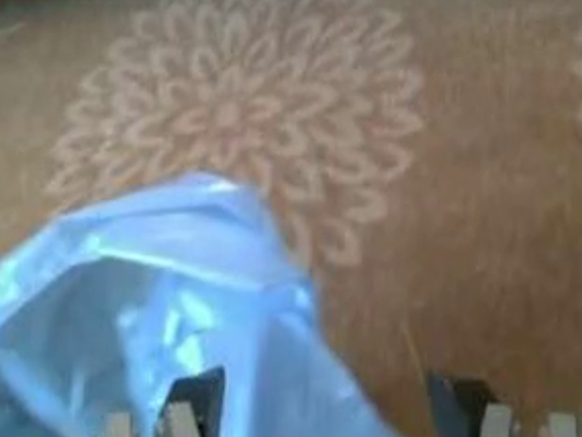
depth of the surface at x=554, y=256 = 60 cm
the surface at x=560, y=141 vs the surface at x=109, y=154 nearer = the surface at x=560, y=141
the surface at x=348, y=325 vs the surface at x=501, y=60 nearer camera = the surface at x=348, y=325
camera-to-surface at x=419, y=123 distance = 71 cm
the surface at x=268, y=56 depth from viewpoint = 81 cm
